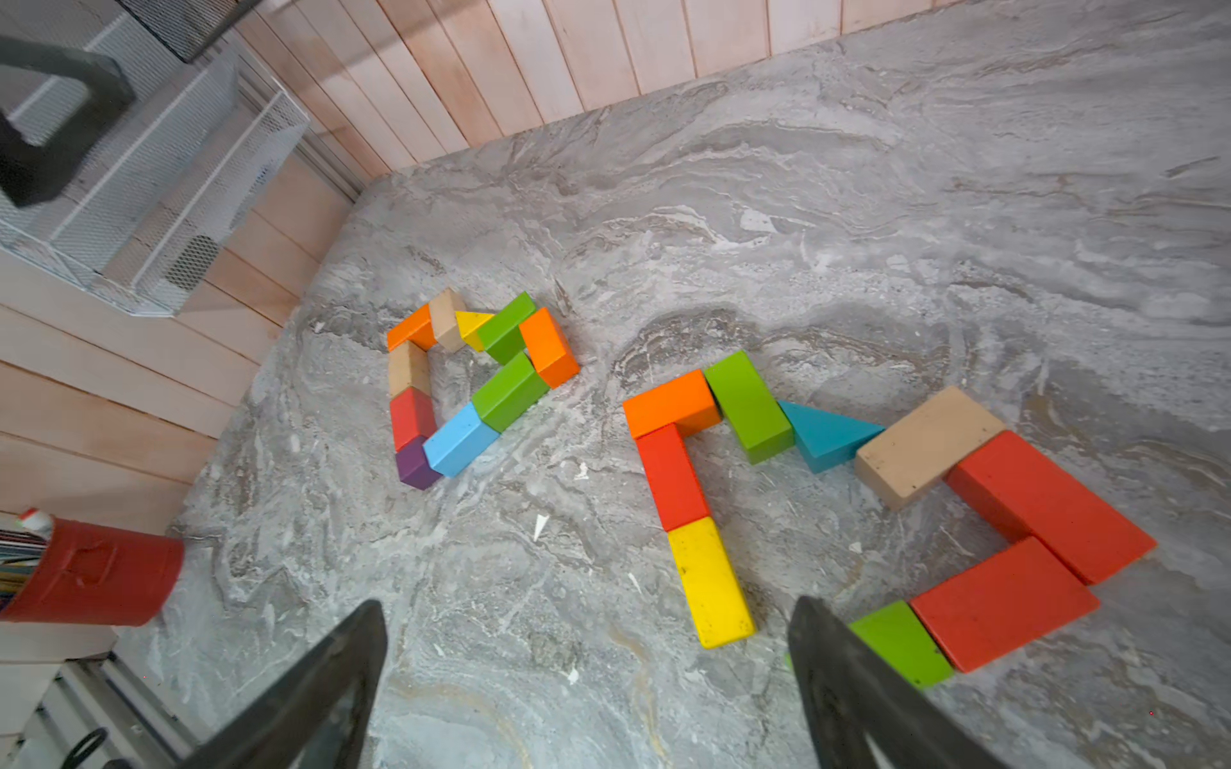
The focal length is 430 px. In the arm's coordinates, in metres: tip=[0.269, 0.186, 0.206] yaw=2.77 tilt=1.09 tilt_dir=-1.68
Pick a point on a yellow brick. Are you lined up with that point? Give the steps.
Yellow brick: pixel (711, 588)
Going straight down, the gripper lands at: (742, 654)
Error right in the picture ≈ -0.006 m
Error up in the picture ≈ 0.029 m
Picture right, in the arm's axes = (cos(yaw), sin(yaw)) = (cos(2.77), sin(2.77)) = (-0.932, 0.363)
Picture up, in the arm's axes = (-sin(yaw), cos(yaw)) = (-0.363, -0.932)
Move = error right · picture right + error up · picture up = -0.006 · (-0.932, 0.363) + 0.029 · (-0.363, -0.932) = (-0.005, -0.029) m
Target = tip + move = (0.269, 0.186) + (-0.005, -0.029) = (0.264, 0.157) m
Distance to move = √((-0.005)² + (-0.029)²) = 0.029 m
Lined up (within 0.02 m)? 0.029 ≥ 0.02, so no
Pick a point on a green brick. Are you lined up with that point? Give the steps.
Green brick: pixel (515, 388)
Going straight down, the gripper lands at: (742, 654)
Error right in the picture ≈ -0.148 m
Error up in the picture ≈ 0.179 m
Picture right, in the arm's axes = (cos(yaw), sin(yaw)) = (cos(2.77), sin(2.77)) = (-0.932, 0.363)
Picture up, in the arm's axes = (-sin(yaw), cos(yaw)) = (-0.363, -0.932)
Move = error right · picture right + error up · picture up = -0.148 · (-0.932, 0.363) + 0.179 · (-0.363, -0.932) = (0.073, -0.221) m
Target = tip + move = (0.269, 0.186) + (0.073, -0.221) = (0.342, -0.035) m
Distance to move = √(0.073² + (-0.221)²) = 0.233 m
Lined up (within 0.02 m)? 0.233 ≥ 0.02, so no
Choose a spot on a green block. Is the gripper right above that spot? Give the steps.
Green block: pixel (745, 398)
Going straight down, the gripper lands at: (742, 654)
Error right in the picture ≈ 0.031 m
Error up in the picture ≈ 0.130 m
Picture right, in the arm's axes = (cos(yaw), sin(yaw)) = (cos(2.77), sin(2.77)) = (-0.932, 0.363)
Picture up, in the arm's axes = (-sin(yaw), cos(yaw)) = (-0.363, -0.932)
Move = error right · picture right + error up · picture up = 0.031 · (-0.932, 0.363) + 0.130 · (-0.363, -0.932) = (-0.076, -0.110) m
Target = tip + move = (0.269, 0.186) + (-0.076, -0.110) = (0.193, 0.076) m
Distance to move = √((-0.076)² + (-0.110)²) = 0.134 m
Lined up (within 0.02 m)? 0.134 ≥ 0.02, so no
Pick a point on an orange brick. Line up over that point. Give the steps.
Orange brick: pixel (681, 404)
Going straight down, the gripper lands at: (742, 654)
Error right in the picture ≈ -0.011 m
Error up in the picture ≈ 0.135 m
Picture right, in the arm's axes = (cos(yaw), sin(yaw)) = (cos(2.77), sin(2.77)) = (-0.932, 0.363)
Picture up, in the arm's axes = (-sin(yaw), cos(yaw)) = (-0.363, -0.932)
Move = error right · picture right + error up · picture up = -0.011 · (-0.932, 0.363) + 0.135 · (-0.363, -0.932) = (-0.039, -0.130) m
Target = tip + move = (0.269, 0.186) + (-0.039, -0.130) = (0.230, 0.056) m
Distance to move = √((-0.039)² + (-0.130)²) = 0.136 m
Lined up already (within 0.02 m)? 0.136 ≥ 0.02, so no
